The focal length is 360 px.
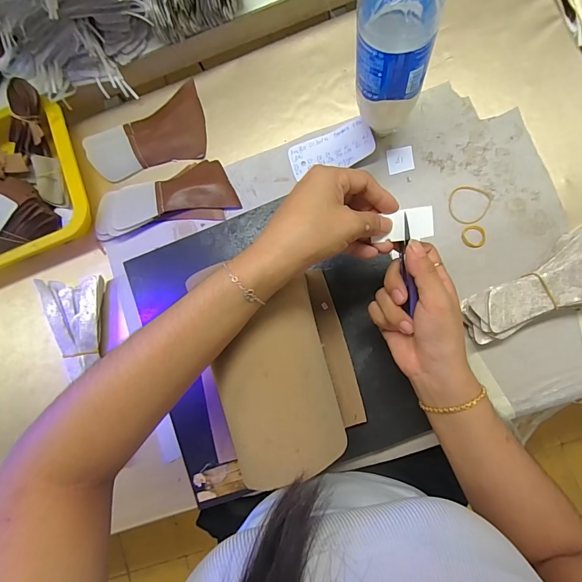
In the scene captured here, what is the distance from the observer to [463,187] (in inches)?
16.52

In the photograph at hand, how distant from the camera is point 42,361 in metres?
0.47

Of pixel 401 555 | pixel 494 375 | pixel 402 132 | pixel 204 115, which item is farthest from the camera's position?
pixel 204 115

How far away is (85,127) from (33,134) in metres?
0.06

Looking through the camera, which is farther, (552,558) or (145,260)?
(145,260)

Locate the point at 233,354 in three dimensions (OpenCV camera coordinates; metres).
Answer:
(-0.046, 0.051, 0.292)

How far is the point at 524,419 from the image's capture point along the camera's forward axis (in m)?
0.53

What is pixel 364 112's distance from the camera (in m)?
0.39

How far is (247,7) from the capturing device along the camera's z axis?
0.45m

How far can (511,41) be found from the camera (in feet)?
1.41

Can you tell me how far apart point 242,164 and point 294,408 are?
0.32 meters

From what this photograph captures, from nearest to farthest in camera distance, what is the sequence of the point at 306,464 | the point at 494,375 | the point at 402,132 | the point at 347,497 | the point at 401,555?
the point at 401,555, the point at 306,464, the point at 347,497, the point at 494,375, the point at 402,132

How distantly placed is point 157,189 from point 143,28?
7.69 inches

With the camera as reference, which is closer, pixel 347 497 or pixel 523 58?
pixel 347 497

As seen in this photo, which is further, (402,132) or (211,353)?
(402,132)

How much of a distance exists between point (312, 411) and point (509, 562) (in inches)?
6.15

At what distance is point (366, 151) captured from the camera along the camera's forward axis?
42.8 centimetres

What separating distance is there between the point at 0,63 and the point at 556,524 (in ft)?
2.54

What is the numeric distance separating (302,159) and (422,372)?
0.29 meters

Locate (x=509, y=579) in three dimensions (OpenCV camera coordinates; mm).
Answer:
(128, 169, 205)

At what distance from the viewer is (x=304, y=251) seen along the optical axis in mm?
250

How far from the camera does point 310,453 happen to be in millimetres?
277

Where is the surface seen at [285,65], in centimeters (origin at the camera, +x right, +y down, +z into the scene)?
(-0.7, -29.1, 47.2)
